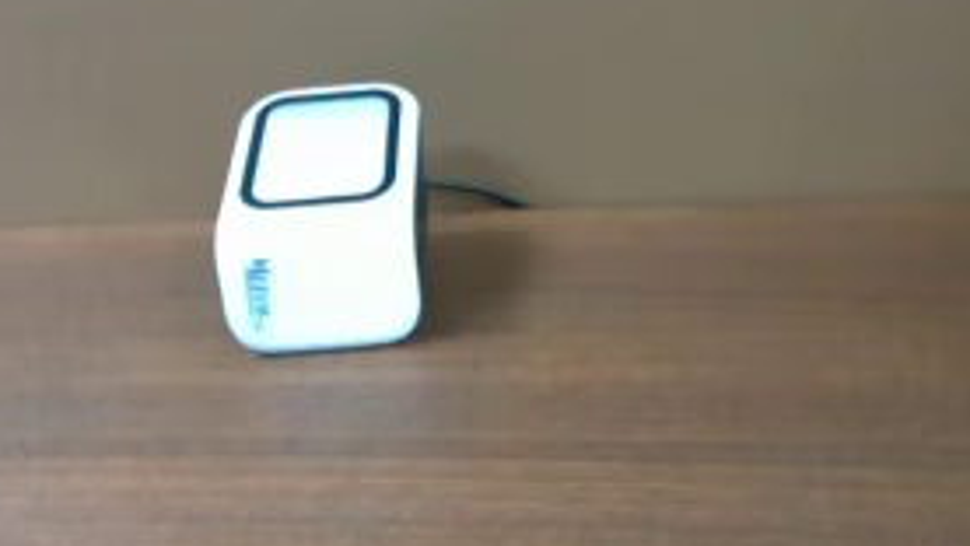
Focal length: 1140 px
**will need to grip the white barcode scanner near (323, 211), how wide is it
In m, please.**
about 0.09 m

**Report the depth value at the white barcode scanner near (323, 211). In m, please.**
about 0.51 m

